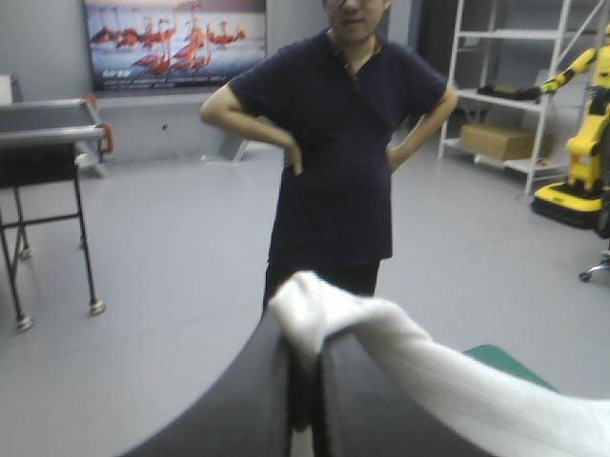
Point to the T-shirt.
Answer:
(429,372)

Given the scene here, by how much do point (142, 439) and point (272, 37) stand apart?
4.29 metres

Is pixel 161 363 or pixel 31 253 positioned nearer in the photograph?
pixel 161 363

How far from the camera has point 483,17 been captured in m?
5.26

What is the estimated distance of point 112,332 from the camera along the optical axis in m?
2.41

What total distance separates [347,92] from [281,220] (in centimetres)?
43.7

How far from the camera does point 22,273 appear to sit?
2977mm

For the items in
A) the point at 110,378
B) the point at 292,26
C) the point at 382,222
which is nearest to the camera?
the point at 382,222

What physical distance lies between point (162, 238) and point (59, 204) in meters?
1.09

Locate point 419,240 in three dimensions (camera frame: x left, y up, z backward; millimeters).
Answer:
(-876, -261, -3483)

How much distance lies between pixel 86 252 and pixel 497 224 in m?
2.97

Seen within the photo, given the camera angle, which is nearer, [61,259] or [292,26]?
[61,259]

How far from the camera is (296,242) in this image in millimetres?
1439

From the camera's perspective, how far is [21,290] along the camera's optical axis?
9.129ft

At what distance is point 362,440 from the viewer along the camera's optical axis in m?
0.06

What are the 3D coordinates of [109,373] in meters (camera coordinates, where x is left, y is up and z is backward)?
(0.860, -0.757, -2.132)

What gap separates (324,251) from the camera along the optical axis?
1.45m

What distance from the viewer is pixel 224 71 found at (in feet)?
16.41
